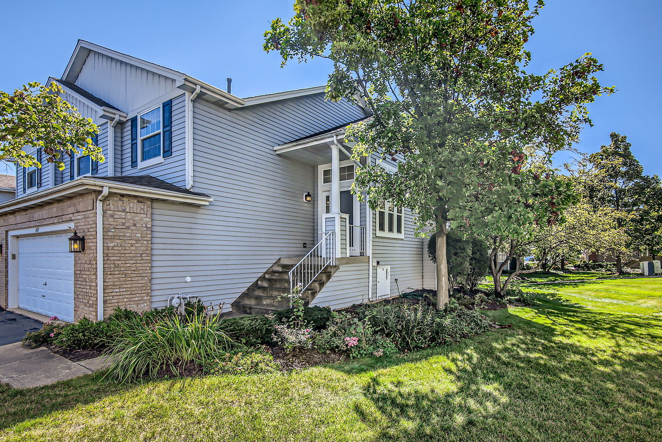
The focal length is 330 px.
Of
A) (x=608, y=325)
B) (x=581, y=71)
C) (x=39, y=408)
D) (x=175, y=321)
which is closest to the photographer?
(x=39, y=408)

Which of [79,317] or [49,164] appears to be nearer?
[79,317]

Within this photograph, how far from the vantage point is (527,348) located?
5.66 meters

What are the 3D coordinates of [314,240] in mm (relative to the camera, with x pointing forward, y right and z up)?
(11000, -557, -667)

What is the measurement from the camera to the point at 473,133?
20.9 ft

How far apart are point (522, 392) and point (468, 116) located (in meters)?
4.96

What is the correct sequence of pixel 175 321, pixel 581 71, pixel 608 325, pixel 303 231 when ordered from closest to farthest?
pixel 175 321 → pixel 581 71 → pixel 608 325 → pixel 303 231

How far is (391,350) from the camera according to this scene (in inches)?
214

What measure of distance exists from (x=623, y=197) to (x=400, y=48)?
26720 mm

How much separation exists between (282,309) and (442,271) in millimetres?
3792

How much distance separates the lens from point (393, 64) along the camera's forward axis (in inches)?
263

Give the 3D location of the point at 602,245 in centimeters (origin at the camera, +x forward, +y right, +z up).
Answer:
(1453, 1208, -110)

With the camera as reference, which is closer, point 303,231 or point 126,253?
point 126,253

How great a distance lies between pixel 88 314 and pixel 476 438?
6.91 meters

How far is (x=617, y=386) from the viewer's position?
418 cm

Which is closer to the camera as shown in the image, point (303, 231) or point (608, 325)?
point (608, 325)

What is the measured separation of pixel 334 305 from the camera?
28.1 feet

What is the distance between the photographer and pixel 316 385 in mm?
4137

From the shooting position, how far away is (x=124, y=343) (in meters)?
4.84

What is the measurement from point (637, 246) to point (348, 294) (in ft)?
78.1

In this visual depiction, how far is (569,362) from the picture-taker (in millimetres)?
4996

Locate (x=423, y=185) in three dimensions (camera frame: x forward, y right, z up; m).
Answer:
(6.50, 1.85, 0.70)

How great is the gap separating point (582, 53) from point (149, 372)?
9048mm
